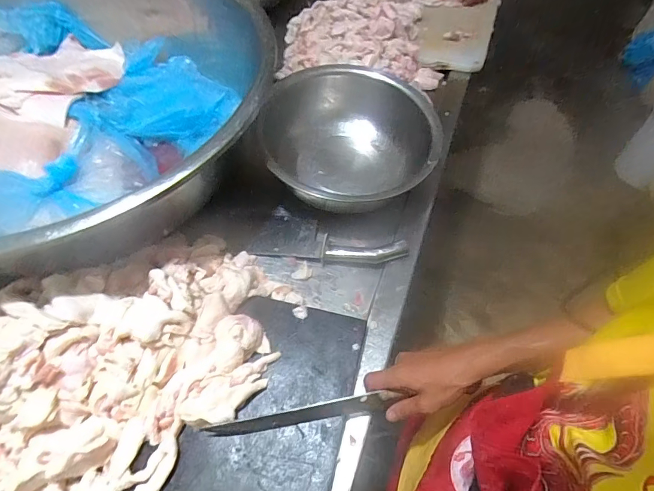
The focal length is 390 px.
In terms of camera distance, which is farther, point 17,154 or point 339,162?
point 339,162

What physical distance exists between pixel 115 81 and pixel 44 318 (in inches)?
21.95

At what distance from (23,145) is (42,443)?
477 millimetres

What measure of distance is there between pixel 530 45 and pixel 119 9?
3.288ft

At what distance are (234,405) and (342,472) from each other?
16.8cm

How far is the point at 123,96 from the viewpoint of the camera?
814 millimetres

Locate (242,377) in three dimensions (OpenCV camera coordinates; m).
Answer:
(-0.115, 0.180, 0.535)

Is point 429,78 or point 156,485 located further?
point 429,78

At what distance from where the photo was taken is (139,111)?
78.5 cm

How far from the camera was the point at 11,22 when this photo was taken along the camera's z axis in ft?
2.564

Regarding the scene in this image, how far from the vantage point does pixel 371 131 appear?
848mm

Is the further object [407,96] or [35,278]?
[407,96]

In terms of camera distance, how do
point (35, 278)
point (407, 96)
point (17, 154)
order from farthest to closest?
point (407, 96) → point (17, 154) → point (35, 278)

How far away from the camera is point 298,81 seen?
0.806 m

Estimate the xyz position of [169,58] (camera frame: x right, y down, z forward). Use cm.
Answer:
(-37.8, -44.8, 94.0)

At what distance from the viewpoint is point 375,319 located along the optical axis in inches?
24.89

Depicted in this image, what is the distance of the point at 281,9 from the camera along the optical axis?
975mm

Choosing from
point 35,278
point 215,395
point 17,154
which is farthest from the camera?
point 17,154

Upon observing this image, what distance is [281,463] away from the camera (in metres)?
0.503

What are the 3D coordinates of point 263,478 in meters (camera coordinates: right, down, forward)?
(-0.081, 0.294, 0.496)

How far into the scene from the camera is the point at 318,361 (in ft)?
1.872

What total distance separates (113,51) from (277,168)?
0.584m

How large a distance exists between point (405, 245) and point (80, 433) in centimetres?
54.5
